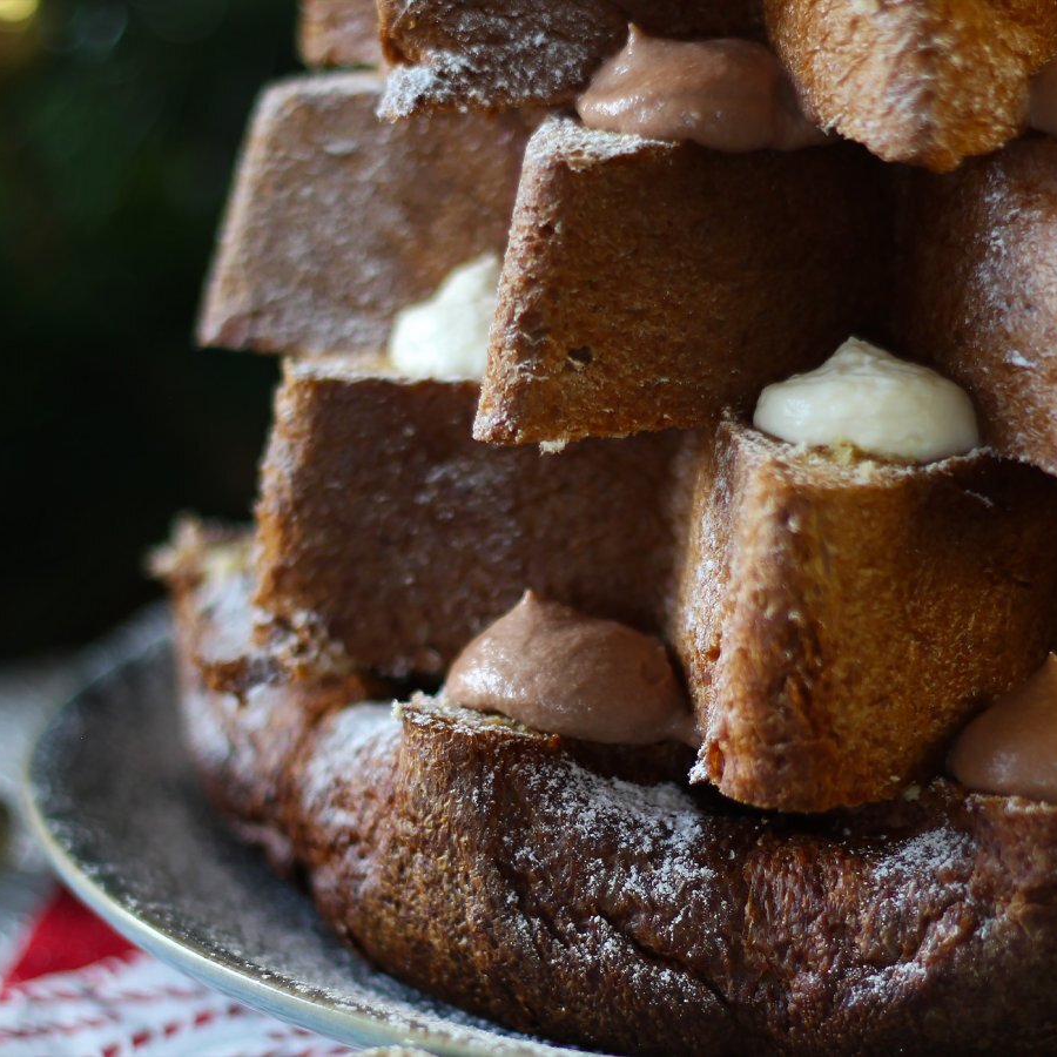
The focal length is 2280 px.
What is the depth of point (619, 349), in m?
0.274
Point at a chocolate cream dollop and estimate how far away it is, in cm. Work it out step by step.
Position in the image: (572, 678)
Endpoints: (464, 650), (687, 706)
Span in pixels = √((687 - 464)² + (706 - 650)²) = 230 px
Physical span ≈ 2.9 cm
Distance from the camera = focal length × physical span / span in pixels = 2280 × 2.9 / 230 = 28.7 cm
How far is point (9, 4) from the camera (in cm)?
41.0
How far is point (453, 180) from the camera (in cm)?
32.4
